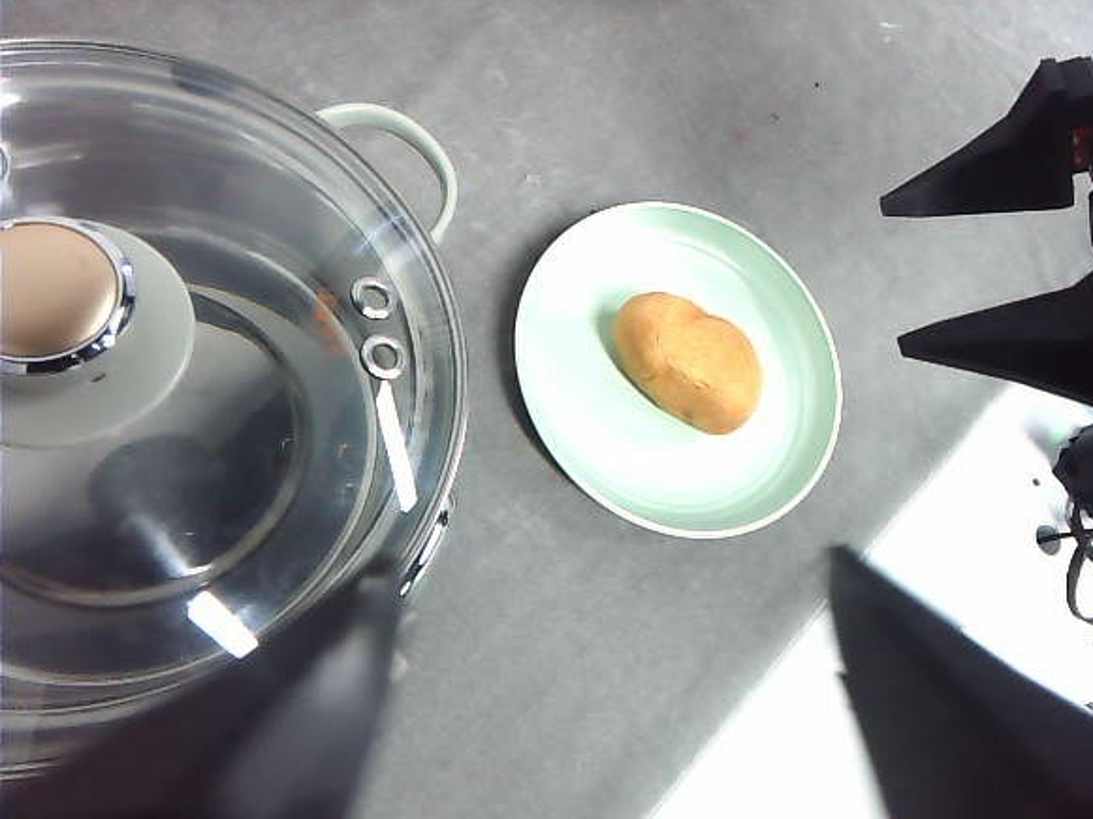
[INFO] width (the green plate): 20.7 cm.
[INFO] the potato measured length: 9.4 cm.
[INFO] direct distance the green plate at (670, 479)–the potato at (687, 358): 7.0 cm.
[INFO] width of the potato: 6.0 cm.
